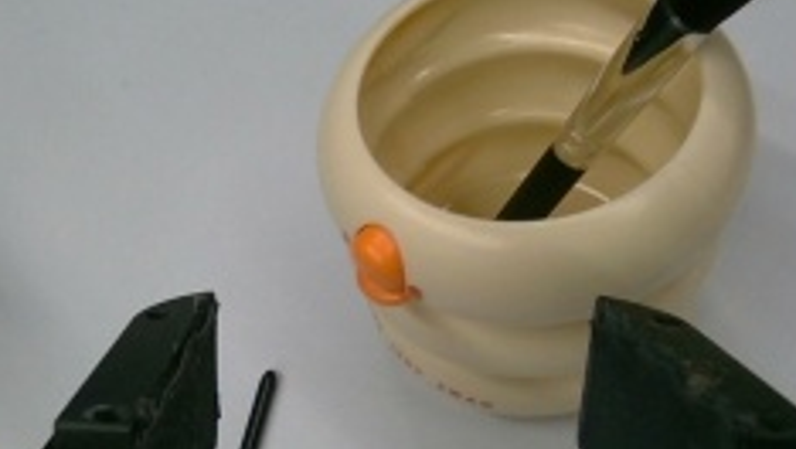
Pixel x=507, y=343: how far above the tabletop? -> 6.0 cm.
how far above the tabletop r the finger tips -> 12.8 cm.
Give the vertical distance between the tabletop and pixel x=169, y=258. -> 0.0 cm.
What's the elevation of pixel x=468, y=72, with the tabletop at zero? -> 6.1 cm.
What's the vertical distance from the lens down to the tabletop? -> 23.0 cm.
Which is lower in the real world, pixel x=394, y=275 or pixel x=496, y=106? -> Pixel x=496, y=106.
